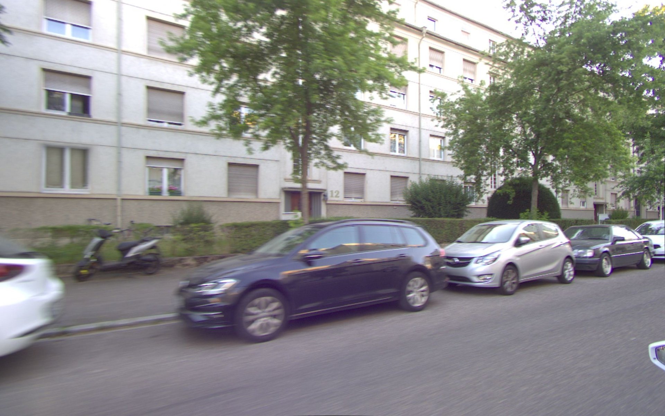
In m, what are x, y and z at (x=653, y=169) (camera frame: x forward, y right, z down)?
(23.60, 22.04, -2.72)

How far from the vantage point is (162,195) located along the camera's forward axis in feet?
50.4

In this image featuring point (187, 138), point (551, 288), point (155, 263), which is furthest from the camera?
point (187, 138)

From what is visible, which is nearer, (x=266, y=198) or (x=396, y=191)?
(x=266, y=198)

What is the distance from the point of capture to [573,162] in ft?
45.8

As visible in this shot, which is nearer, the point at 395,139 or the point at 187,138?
the point at 187,138

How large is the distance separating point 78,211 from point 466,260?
14.8m

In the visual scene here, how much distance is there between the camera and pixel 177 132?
15.7m

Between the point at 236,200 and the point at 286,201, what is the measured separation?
275 cm

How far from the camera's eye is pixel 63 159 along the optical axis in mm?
13766

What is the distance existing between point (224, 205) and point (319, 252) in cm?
1350

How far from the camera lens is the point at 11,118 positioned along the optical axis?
506 inches

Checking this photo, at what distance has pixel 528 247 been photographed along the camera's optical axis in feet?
23.7

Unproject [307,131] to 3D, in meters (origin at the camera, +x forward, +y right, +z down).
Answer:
(10.05, -0.80, -2.24)

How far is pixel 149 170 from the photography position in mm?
15772

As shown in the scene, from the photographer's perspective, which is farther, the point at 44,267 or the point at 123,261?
the point at 123,261

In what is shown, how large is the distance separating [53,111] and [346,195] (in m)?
14.2

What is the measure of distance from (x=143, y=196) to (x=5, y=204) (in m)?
4.49

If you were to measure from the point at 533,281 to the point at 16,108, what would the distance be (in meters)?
18.1

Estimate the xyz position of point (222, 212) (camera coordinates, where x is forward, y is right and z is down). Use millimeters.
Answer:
(16741, -5537, 80)

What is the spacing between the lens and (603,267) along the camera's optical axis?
9906 mm

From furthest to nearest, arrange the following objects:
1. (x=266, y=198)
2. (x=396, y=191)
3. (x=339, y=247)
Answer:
(x=396, y=191), (x=266, y=198), (x=339, y=247)

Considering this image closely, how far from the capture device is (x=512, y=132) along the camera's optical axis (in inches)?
663
